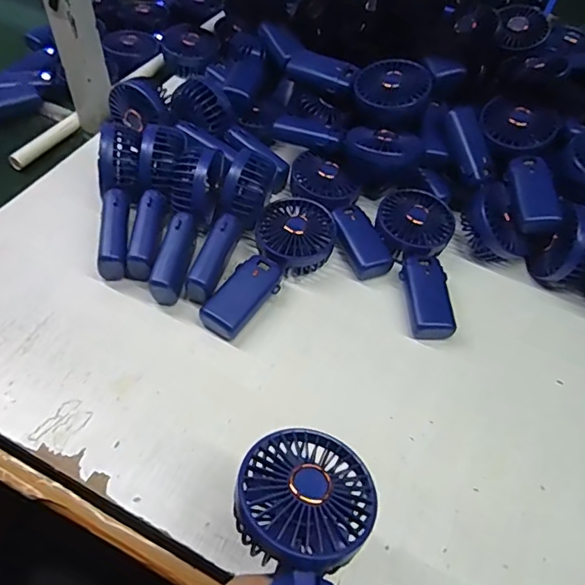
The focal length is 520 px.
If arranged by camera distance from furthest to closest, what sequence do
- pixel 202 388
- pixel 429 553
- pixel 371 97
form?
pixel 371 97 > pixel 202 388 > pixel 429 553

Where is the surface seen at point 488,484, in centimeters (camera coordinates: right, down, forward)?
(16.8, 16.5, 44.8)

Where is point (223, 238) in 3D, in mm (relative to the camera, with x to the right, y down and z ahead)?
(-71, -55, 535)

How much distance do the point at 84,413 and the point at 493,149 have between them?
0.526m

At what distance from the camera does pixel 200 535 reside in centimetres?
40.5

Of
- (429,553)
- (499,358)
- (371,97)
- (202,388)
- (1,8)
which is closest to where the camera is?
(429,553)

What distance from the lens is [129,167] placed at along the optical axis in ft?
1.912

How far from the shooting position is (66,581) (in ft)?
1.722

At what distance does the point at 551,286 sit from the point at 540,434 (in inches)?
7.78

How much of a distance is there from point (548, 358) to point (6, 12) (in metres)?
1.218

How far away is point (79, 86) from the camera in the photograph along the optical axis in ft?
2.214

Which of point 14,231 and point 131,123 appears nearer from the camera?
point 14,231

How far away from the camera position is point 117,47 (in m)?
0.841

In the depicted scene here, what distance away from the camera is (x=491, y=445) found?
472mm

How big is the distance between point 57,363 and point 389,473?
0.316 m

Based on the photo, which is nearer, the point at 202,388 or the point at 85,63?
the point at 202,388

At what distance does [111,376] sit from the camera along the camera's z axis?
48.2cm

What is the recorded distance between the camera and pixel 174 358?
19.77 inches

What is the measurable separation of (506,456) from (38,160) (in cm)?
66.0

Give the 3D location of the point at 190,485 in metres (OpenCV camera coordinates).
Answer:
(-0.083, 0.158, 0.430)

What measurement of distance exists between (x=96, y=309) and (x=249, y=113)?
34.1cm

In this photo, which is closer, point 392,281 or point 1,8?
point 392,281

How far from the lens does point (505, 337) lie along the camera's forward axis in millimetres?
556
